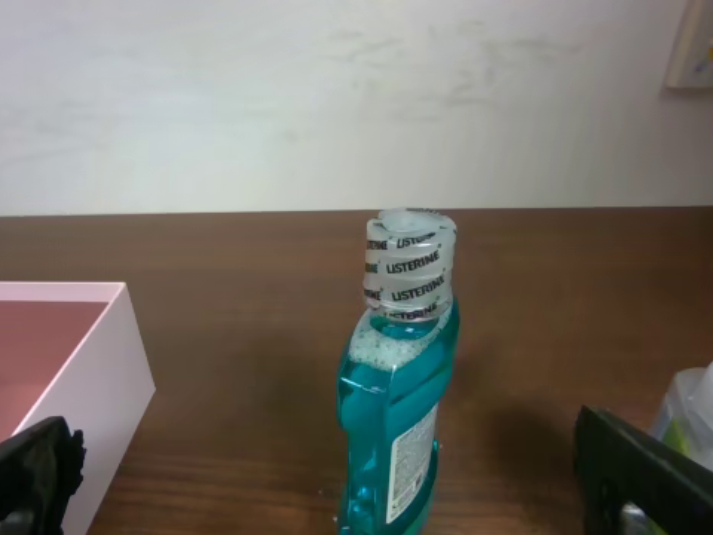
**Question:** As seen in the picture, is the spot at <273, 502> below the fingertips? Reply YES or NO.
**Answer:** YES

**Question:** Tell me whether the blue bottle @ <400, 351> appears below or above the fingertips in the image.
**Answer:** above

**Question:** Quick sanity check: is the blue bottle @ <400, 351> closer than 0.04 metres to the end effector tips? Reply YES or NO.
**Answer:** NO

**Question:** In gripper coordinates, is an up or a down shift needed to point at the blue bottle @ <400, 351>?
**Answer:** down

